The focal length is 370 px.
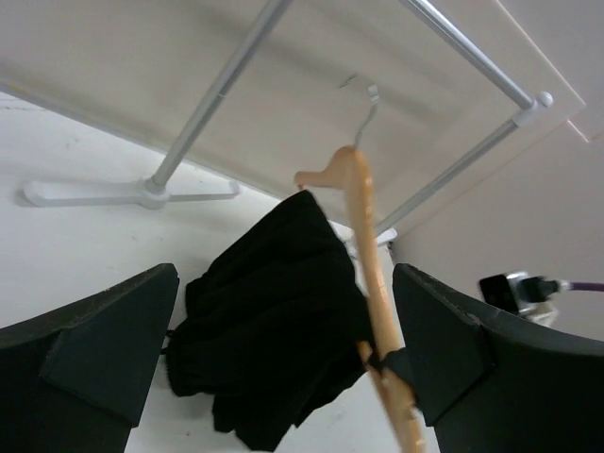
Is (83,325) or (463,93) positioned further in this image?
(463,93)

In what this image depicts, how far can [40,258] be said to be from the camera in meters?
0.47

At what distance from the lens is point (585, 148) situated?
75.8 cm

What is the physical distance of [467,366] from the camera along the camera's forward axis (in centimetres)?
8.4

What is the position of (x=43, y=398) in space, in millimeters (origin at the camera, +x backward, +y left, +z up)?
(-71, 51, -33)

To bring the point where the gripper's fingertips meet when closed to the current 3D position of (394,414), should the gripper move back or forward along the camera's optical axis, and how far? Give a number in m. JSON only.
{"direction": "forward", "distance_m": 0.138}

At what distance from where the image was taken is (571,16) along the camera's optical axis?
631 millimetres

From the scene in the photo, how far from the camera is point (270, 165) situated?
0.81 meters

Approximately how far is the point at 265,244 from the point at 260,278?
45 millimetres

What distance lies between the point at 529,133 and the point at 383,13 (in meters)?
0.47

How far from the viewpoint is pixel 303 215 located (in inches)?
17.92

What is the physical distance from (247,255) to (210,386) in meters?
0.16

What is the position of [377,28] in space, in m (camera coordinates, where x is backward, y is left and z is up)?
(-0.600, -0.119, 0.333)

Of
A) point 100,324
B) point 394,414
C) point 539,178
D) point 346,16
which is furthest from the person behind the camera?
point 539,178

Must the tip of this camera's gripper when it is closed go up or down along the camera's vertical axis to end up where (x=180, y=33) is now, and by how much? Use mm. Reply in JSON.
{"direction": "up", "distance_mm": 324}

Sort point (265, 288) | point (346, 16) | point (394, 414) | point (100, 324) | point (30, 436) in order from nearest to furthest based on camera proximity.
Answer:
point (30, 436) → point (100, 324) → point (394, 414) → point (265, 288) → point (346, 16)

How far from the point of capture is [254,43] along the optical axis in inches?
16.85

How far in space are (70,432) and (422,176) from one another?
0.90m

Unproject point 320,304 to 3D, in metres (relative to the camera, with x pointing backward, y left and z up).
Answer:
(-0.386, -0.017, -0.076)

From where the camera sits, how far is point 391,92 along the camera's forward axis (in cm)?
70.0

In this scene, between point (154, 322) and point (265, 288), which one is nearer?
point (154, 322)

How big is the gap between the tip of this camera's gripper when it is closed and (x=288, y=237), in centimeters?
29.5

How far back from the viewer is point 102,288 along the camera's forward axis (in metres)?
0.50

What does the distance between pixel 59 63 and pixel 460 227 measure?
0.91 m

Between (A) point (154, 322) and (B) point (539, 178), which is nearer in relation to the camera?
(A) point (154, 322)

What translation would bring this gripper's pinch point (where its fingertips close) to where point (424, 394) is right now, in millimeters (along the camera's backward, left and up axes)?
(36, -43, -34)

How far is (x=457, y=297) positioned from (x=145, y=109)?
692 mm
